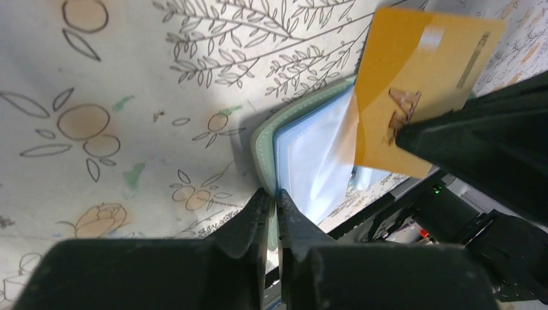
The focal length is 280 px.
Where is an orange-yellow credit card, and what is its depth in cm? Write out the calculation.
Location: (428, 48)
Endpoints: (358, 73), (465, 102)
Size in the image = sqrt((465 - 358)**2 + (102 - 73)**2) = 111 px
Actual size ~ 5.3 cm
Depth = focal length * actual size / size in the image = 280 * 5.3 / 111 = 13.4 cm
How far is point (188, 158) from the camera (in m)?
0.109
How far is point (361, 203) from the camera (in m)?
0.271
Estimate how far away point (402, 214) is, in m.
0.360
